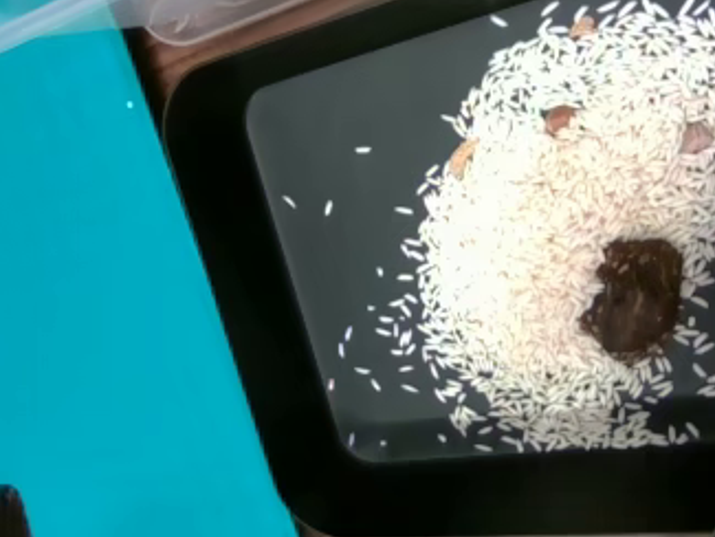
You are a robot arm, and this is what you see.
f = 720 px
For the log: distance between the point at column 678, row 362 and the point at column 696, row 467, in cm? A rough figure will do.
Approx. 4 centimeters.
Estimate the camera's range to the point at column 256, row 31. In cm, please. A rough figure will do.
Approx. 28 centimeters.
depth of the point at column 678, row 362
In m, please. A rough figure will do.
Approx. 0.25 meters.
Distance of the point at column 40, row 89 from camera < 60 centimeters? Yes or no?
Yes.
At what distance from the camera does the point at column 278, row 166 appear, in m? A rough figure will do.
Approx. 0.29 meters.
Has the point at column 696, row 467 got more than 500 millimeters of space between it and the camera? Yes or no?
No.
